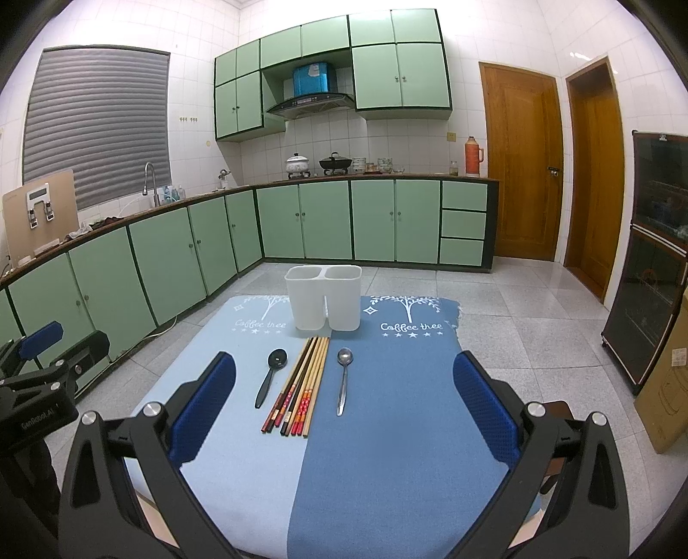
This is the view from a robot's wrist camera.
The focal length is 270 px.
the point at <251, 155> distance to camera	2.7 m
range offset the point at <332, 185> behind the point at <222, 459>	1.8 m
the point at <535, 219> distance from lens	2.1 m
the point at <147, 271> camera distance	1.3 m
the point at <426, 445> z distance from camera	0.3 m
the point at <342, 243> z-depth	2.3 m
